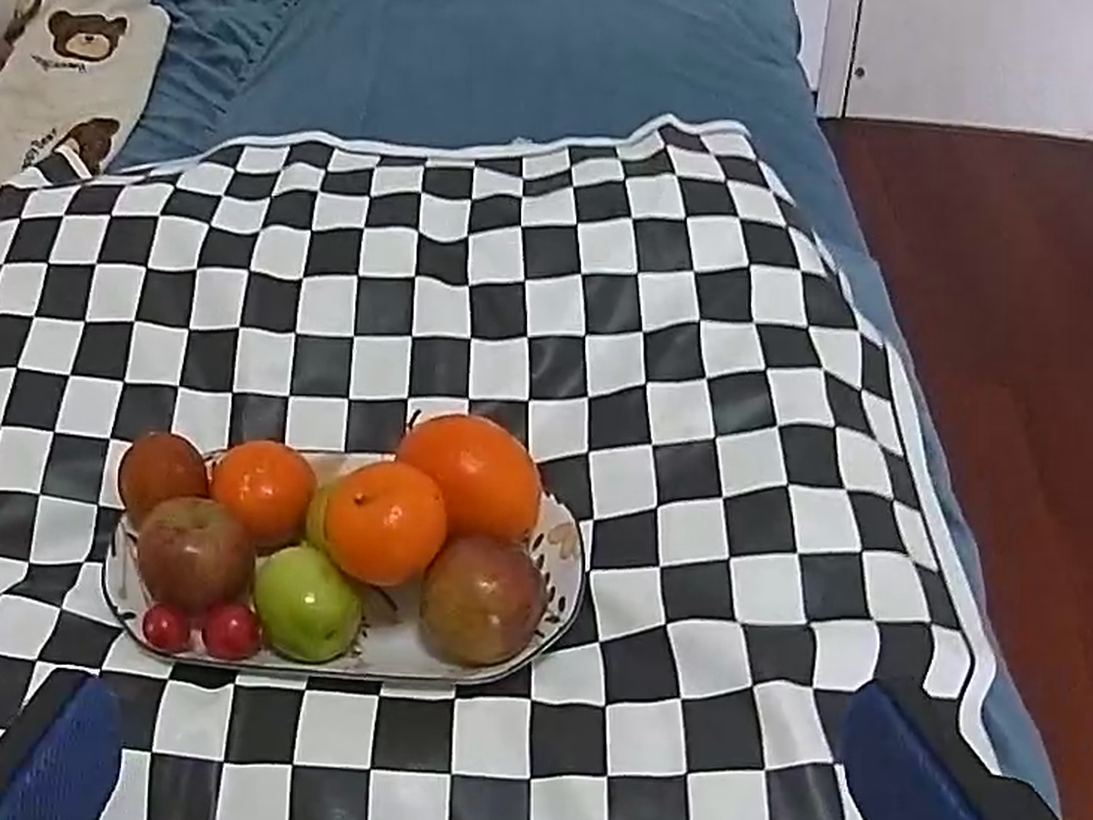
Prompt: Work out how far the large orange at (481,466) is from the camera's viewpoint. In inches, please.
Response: 19.5 in

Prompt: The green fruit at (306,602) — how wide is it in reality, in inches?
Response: 2.5 in

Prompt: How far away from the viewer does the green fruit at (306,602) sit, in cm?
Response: 45.7 cm

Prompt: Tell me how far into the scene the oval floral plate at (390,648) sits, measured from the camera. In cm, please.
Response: 48.7 cm

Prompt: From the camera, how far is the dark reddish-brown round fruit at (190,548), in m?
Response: 0.466 m

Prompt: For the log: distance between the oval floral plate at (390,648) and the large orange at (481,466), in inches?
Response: 4.3 in

